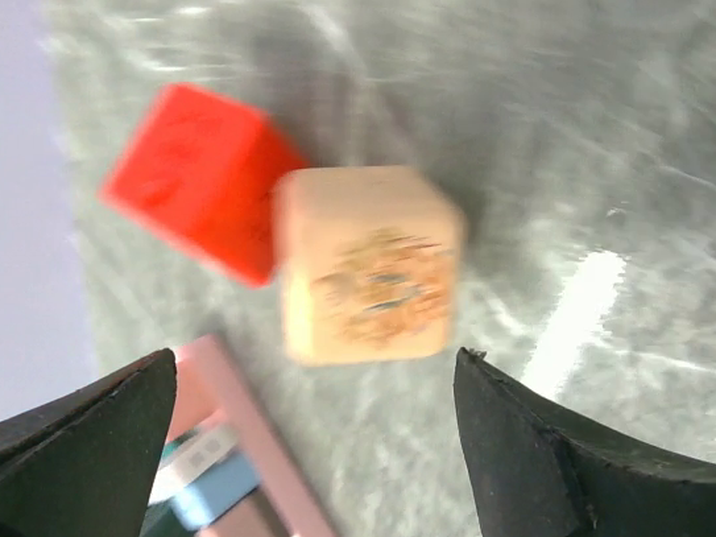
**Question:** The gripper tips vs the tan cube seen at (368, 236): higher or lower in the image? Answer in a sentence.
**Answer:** In the image, the gripper tips appear lower than the tan cube seen at (368, 236).

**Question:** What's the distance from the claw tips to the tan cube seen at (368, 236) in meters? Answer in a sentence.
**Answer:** Measured at the fingertips, my distance to the tan cube seen at (368, 236) is 0.043 meters.

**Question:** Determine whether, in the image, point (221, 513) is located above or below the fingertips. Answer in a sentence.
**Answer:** Point (221, 513) appears below the fingertips in the image.

